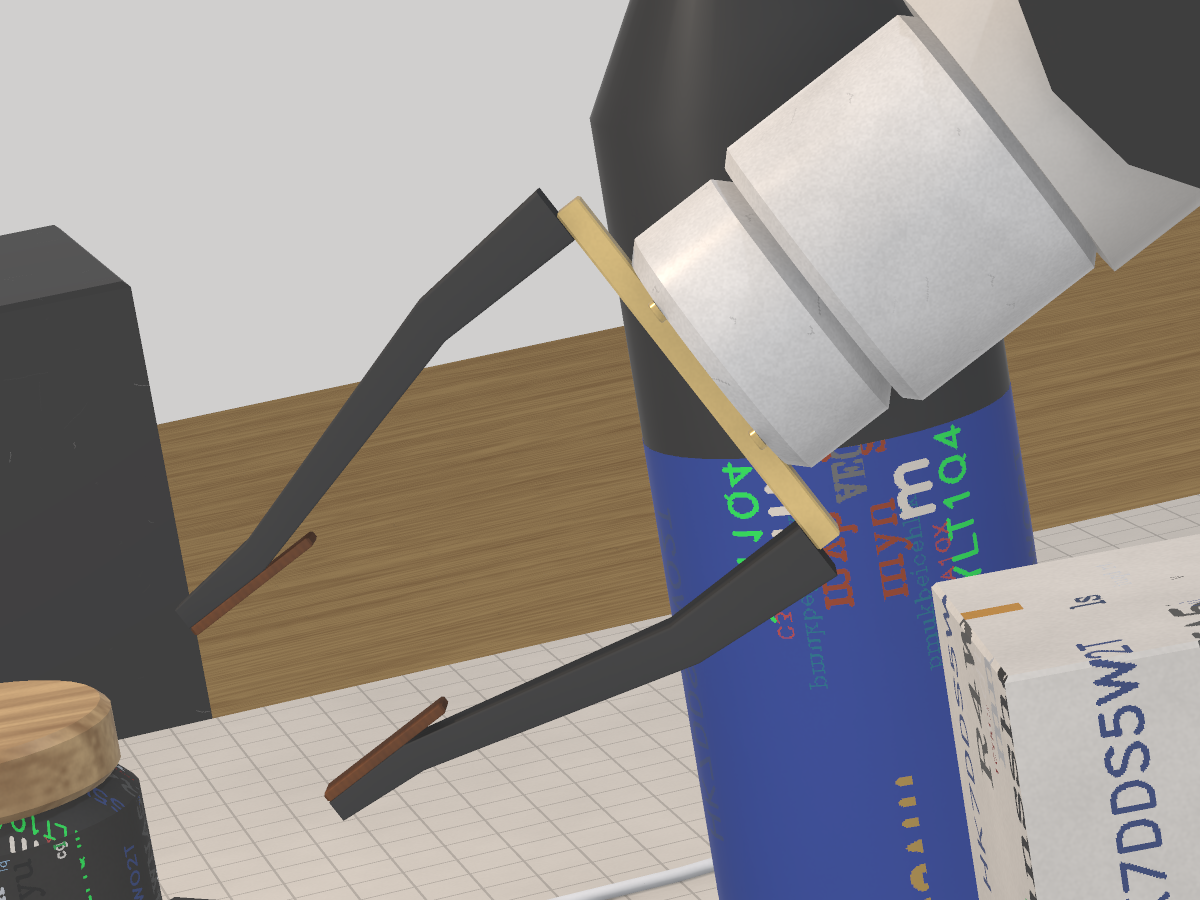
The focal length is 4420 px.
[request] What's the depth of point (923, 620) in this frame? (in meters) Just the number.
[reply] 1.015
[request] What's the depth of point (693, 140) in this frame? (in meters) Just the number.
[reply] 0.994
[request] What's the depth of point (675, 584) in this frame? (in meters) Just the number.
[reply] 1.041
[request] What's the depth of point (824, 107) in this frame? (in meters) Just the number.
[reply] 0.921
